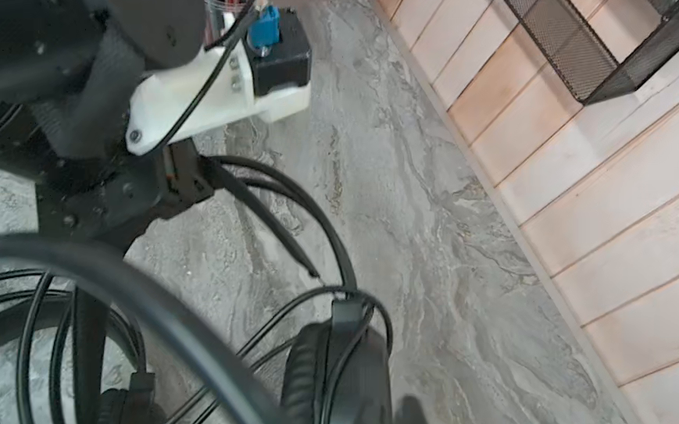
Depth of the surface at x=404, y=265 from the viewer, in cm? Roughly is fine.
63 cm.
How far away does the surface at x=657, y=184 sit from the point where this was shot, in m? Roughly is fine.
0.58 m.
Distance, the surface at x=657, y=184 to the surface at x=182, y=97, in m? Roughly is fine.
0.55 m.
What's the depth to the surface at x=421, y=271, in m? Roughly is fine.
0.64 m.
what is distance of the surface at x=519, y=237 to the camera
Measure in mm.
720 mm.
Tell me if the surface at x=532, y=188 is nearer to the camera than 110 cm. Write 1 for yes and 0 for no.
1
